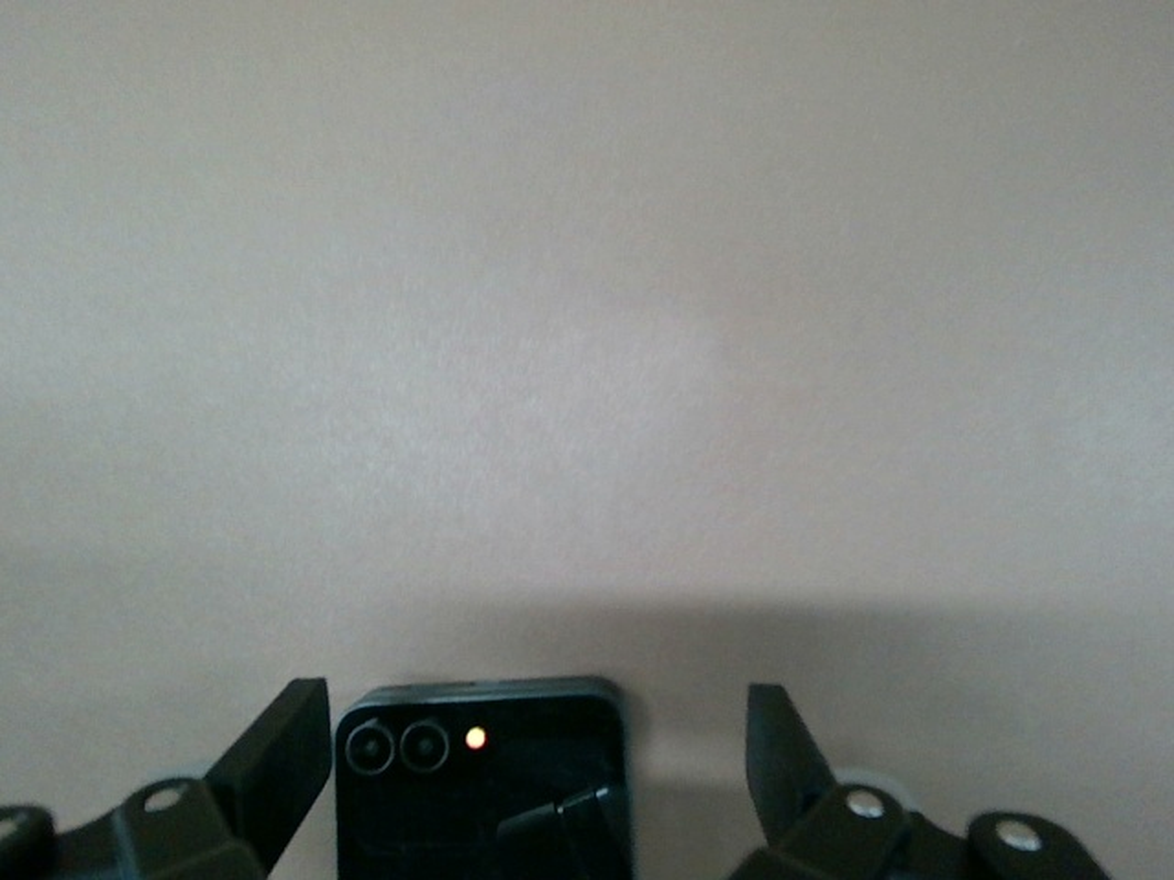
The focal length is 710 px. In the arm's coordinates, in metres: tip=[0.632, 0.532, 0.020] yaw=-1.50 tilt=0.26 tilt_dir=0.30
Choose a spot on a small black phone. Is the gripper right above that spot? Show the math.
Small black phone: pixel (481, 781)
Where the gripper would land: (549, 693)
Offset right in the image ≈ -0.016 m
Offset up in the image ≈ -0.020 m
Image right, in the arm's axes = (cos(yaw), sin(yaw)) = (cos(-1.50), sin(-1.50)) = (0.071, -0.997)
Image up, in the arm's axes = (-sin(yaw), cos(yaw)) = (0.997, 0.071)
Move = offset right · image right + offset up · image up = -0.016 · (0.071, -0.997) + (-0.020) · (0.997, 0.071) = (-0.021, 0.015) m
New position = tip + move = (0.632, 0.532) + (-0.021, 0.015) = (0.611, 0.547) m
Length of the move = √((-0.021)² + 0.015²) = 0.026 m
Lined up (within 0.02 m)? 0.026 ≥ 0.02, so no
